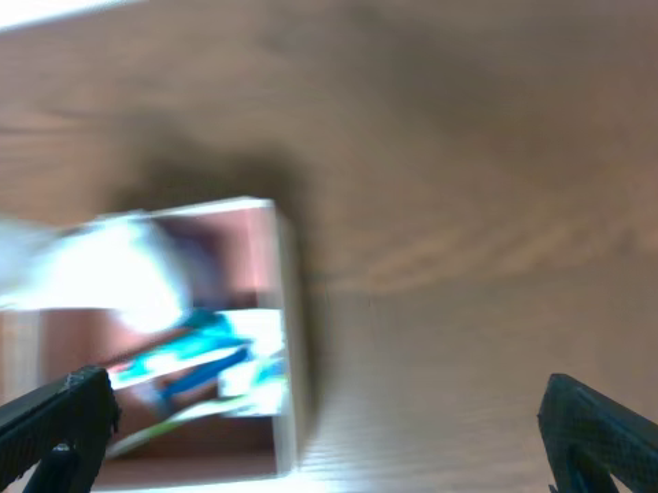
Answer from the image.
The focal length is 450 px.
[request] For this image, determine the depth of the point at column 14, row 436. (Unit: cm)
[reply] Roughly 6.8 centimeters.
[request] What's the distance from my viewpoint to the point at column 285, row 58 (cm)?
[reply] The camera is 45.2 centimeters from the point at column 285, row 58.
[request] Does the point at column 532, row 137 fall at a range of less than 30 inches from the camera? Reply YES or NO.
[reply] YES
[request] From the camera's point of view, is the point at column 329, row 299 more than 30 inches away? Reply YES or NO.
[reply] NO
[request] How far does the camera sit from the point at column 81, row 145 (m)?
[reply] I'd estimate 0.459 meters.
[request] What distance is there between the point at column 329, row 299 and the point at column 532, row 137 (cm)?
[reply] It comes to 23.7 centimeters.
